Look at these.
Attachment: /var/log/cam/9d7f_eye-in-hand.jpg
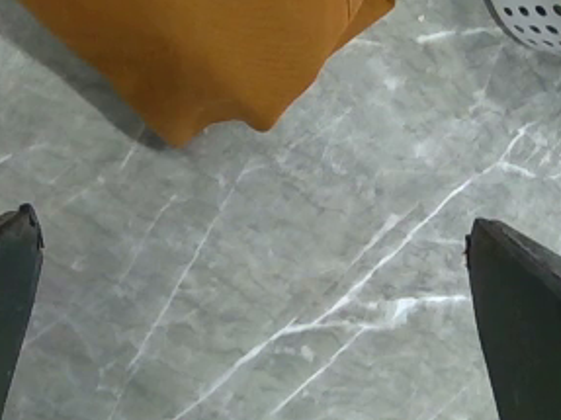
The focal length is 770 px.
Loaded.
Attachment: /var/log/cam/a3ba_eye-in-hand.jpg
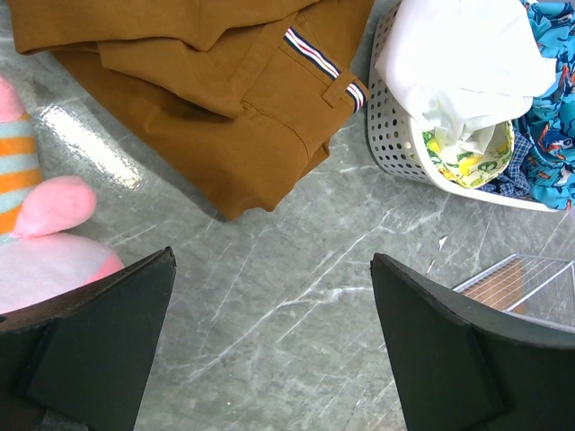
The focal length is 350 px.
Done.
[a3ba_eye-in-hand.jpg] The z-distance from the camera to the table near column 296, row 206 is 34.8 centimetres.
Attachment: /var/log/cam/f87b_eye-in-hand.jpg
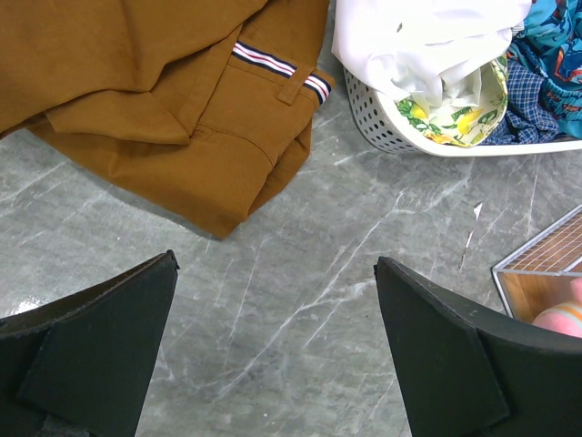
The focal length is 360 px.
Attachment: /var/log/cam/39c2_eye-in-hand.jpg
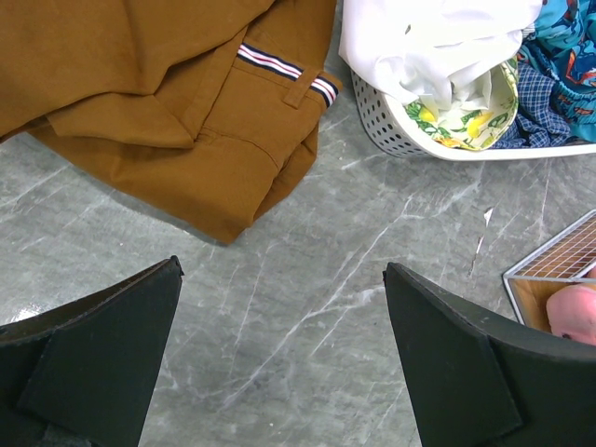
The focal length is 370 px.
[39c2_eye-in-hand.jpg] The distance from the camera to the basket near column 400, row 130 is 30.3 centimetres.
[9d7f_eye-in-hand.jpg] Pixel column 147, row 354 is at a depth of 31.3 centimetres.
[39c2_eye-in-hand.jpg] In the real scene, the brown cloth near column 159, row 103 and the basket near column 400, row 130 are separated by 18.9 centimetres, point to point.
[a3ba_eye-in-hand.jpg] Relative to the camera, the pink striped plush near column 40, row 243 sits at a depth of 18.5 centimetres.
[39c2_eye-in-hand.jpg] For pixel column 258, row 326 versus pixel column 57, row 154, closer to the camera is pixel column 57, row 154.
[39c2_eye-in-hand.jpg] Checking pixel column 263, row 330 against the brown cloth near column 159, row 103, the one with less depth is the brown cloth near column 159, row 103.
